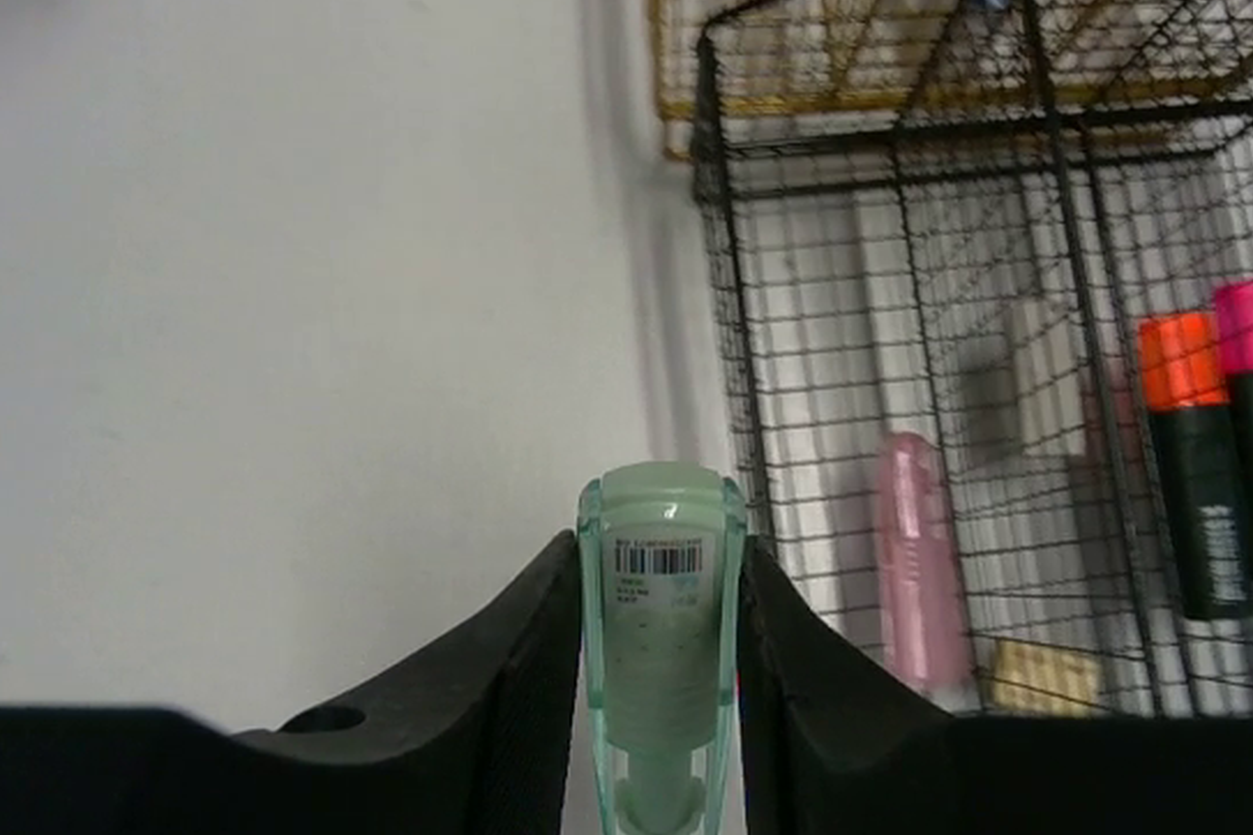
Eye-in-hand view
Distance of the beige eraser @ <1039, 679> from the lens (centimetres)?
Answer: 30
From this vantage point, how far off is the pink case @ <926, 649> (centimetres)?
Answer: 30
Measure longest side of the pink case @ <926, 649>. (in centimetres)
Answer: 8
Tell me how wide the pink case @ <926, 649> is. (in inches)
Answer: 1
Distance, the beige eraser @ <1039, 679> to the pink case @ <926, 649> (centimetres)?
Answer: 4
